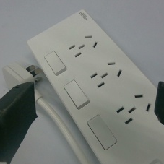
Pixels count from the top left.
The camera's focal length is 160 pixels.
* **distance from camera to pixel (97, 144) (inches):** 5.6
* **distance from camera to pixel (95, 17) (inches):** 8.9
* **distance from camera to pixel (14, 115) (inches):** 2.9
* **distance from camera to pixel (95, 43) (inches):** 7.1
* **distance from camera to pixel (139, 122) (inches):** 5.7
* **distance from camera to pixel (154, 101) (inches):** 6.0
